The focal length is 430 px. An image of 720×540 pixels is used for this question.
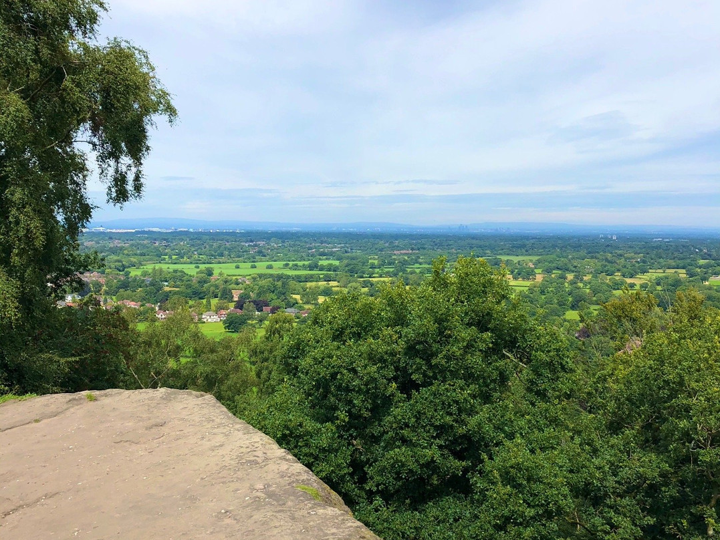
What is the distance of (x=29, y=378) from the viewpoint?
37.1 feet

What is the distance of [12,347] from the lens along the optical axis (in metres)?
11.2

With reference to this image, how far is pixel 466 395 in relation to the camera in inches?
390

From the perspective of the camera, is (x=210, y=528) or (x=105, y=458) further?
(x=105, y=458)

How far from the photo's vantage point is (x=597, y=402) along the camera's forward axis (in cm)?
1244

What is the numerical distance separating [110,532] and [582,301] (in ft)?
230

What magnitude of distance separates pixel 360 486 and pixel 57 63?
526 inches

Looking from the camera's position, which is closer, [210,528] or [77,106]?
[210,528]

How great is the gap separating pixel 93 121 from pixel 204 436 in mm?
10024

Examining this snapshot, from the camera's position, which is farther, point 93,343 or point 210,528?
point 93,343

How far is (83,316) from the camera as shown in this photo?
15.1 meters

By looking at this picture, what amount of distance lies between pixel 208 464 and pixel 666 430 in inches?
407

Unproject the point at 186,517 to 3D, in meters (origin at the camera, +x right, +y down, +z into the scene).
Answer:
(-2.02, 2.88, 4.97)

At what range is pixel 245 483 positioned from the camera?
223 inches

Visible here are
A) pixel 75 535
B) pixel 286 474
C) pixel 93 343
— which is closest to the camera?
pixel 75 535

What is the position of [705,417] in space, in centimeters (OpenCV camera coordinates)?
(750, 320, 927)

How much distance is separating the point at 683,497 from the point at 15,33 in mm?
19282

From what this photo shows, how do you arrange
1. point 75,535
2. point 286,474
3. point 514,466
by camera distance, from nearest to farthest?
1. point 75,535
2. point 286,474
3. point 514,466

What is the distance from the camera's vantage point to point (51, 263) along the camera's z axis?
11.6 metres

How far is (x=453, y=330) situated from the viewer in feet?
35.2

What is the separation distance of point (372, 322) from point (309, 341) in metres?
2.05

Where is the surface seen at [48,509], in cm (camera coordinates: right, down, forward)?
(-377, 290, 518)

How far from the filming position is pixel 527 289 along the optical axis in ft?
252
